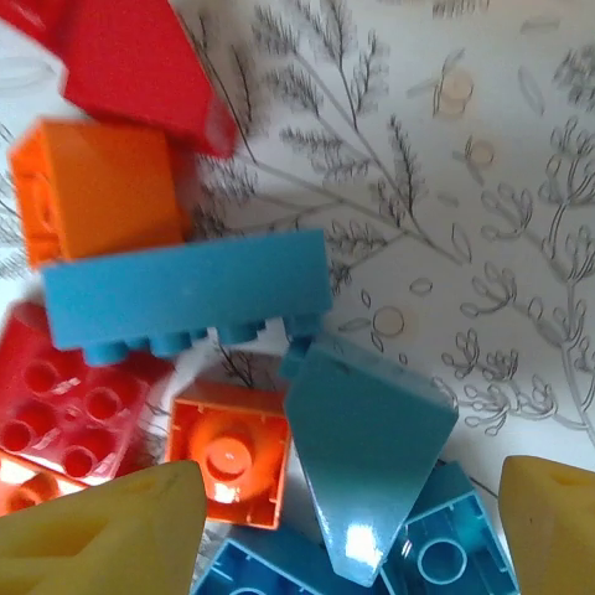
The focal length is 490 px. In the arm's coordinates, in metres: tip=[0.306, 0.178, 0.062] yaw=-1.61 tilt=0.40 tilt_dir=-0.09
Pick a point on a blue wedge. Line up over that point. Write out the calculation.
Blue wedge: pixel (368, 453)
Going straight down, the gripper lands at: (350, 448)
Gap right in the image ≈ 0.004 m
Gap up in the image ≈ -0.002 m
Image right, in the arm's axes = (cos(yaw), sin(yaw)) = (cos(-1.61), sin(-1.61)) = (-0.039, -0.999)
Image up, in the arm's axes = (-sin(yaw), cos(yaw)) = (0.999, -0.039)
Move = gap right × image right + gap up × image up = 0.004 × (-0.039, -0.999) + (-0.002) × (0.999, -0.039) = (-0.002, -0.004) m
New position = tip + move = (0.306, 0.178) + (-0.002, -0.004) = (0.304, 0.174) m
Distance to move = √((-0.002)² + (-0.004)²) = 0.004 m
Lined up before moving (within 0.02 m)? 0.004 < 0.02, so yes
